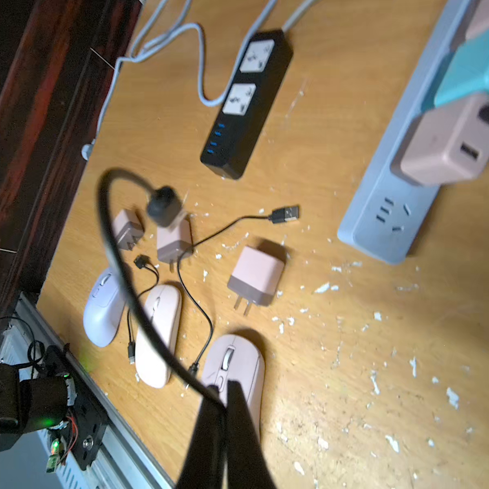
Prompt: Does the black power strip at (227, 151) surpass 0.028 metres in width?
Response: Yes.

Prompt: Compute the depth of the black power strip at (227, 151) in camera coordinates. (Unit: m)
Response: 0.306 metres.

